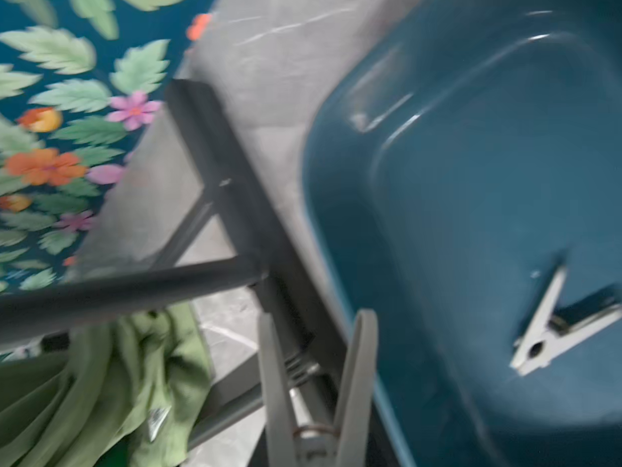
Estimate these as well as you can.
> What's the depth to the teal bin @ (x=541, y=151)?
around 6.9 in
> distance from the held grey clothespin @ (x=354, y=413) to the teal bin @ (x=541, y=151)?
around 6.6 in
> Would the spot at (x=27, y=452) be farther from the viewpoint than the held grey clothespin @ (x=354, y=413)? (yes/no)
yes
